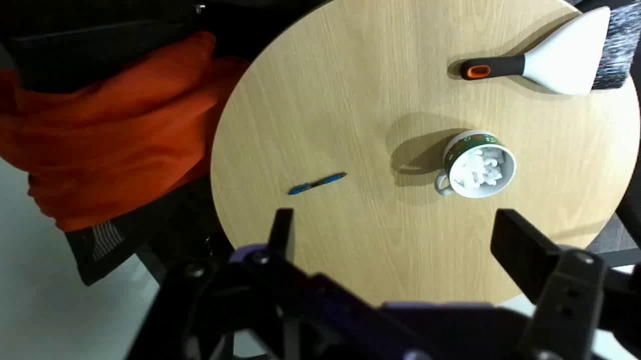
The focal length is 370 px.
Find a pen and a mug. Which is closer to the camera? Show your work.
Pen: pixel (317, 184), depth ≈ 81.1 cm
Mug: pixel (459, 148), depth ≈ 68.9 cm
Compare the depths: 68.9 < 81.1
Answer: mug
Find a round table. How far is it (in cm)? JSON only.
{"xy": [350, 94], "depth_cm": 69.0}
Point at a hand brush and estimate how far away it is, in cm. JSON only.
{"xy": [556, 59], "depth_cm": 61.5}
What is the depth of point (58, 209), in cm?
58.0
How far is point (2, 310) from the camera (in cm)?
120.4
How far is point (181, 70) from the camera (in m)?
0.67
